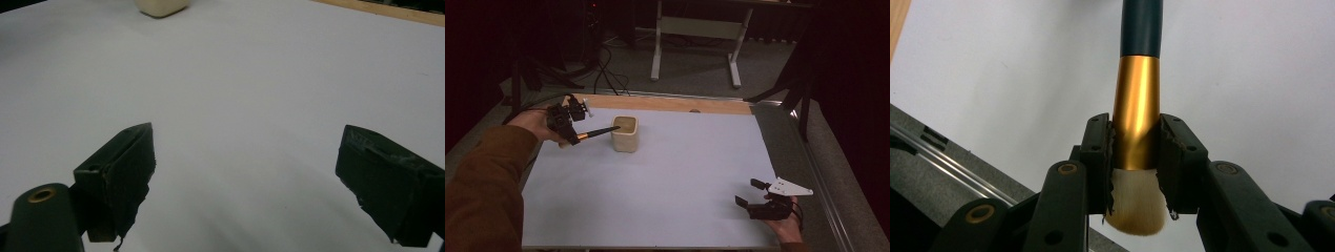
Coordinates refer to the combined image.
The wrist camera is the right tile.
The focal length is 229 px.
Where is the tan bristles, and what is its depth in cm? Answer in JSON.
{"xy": [1137, 207], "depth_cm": 9.3}
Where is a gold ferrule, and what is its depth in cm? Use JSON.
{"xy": [1135, 115], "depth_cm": 9.7}
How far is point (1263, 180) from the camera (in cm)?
24.9
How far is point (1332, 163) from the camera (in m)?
0.237
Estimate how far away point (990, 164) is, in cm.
28.4
